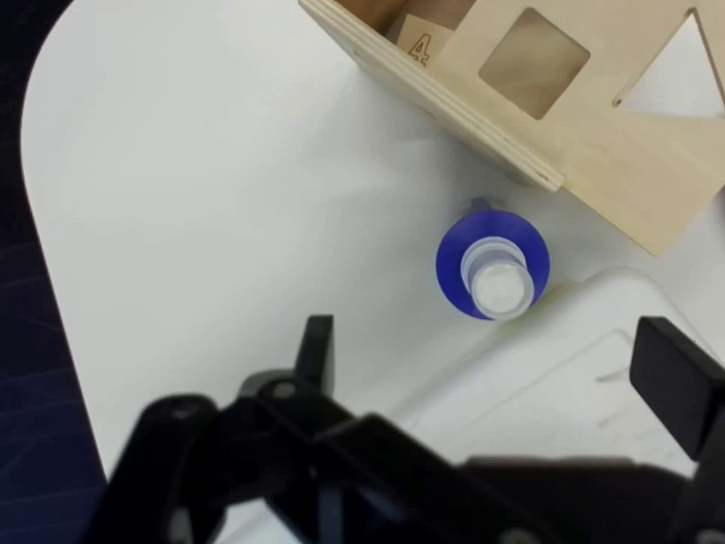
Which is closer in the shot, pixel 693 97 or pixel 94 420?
pixel 693 97

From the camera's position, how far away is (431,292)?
1.310 ft

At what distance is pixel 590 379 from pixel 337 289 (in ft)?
0.638

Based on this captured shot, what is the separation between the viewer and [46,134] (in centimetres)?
41.9

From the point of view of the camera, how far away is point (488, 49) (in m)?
0.241

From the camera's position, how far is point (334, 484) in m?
0.094

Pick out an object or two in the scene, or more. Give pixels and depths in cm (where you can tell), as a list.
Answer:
- clear cap [503,290]
- toy box [596,144]: 24.5 cm

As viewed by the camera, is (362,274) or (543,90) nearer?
(543,90)

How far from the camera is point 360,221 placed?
399 mm

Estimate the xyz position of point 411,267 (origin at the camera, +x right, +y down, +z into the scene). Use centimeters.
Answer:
(3.5, -0.3, 39.9)

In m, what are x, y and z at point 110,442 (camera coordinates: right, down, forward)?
(-0.205, 0.139, 0.459)

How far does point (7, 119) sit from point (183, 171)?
1062 millimetres

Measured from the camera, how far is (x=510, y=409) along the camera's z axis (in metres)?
0.281

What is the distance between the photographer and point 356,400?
1.383ft

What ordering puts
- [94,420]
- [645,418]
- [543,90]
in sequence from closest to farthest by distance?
[645,418]
[543,90]
[94,420]

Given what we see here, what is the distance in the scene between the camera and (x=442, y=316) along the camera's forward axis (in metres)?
0.401

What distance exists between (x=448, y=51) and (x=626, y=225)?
0.112 metres

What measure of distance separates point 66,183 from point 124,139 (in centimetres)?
5.8
